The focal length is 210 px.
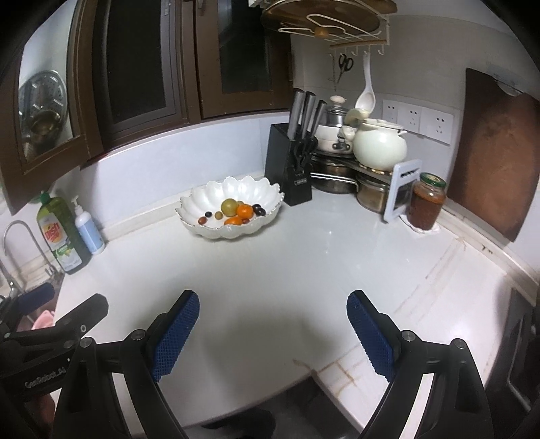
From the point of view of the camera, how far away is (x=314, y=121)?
46.8cm

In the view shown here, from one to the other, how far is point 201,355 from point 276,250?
0.27m

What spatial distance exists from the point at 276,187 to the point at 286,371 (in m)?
0.46

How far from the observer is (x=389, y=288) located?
344 millimetres

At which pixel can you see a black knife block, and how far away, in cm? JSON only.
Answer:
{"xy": [292, 169], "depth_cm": 56.0}

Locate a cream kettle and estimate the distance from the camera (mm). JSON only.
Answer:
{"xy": [380, 147], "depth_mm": 436}

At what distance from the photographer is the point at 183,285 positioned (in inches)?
15.08

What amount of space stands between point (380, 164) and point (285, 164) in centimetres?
25.6

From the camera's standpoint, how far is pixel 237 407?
0.654ft

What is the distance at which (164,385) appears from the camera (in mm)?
215

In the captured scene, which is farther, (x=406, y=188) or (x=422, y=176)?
(x=406, y=188)

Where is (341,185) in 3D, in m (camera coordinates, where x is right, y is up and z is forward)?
(0.222, 0.151, 0.646)

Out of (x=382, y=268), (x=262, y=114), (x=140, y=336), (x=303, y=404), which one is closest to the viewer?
(x=140, y=336)

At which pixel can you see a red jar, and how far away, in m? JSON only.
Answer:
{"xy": [426, 206], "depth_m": 0.434}

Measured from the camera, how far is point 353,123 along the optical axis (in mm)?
506

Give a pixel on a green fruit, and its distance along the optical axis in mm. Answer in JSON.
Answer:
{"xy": [230, 206], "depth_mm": 542}

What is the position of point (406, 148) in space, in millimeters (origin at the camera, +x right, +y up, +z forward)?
(351, 222, 436)

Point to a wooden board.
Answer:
(493, 152)

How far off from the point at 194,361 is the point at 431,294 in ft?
1.46

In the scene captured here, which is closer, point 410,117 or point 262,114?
point 410,117

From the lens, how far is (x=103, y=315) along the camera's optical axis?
0.11 m

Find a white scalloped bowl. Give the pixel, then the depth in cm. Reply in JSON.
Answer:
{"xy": [203, 199], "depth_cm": 60.0}

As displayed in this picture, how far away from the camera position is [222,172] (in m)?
0.65
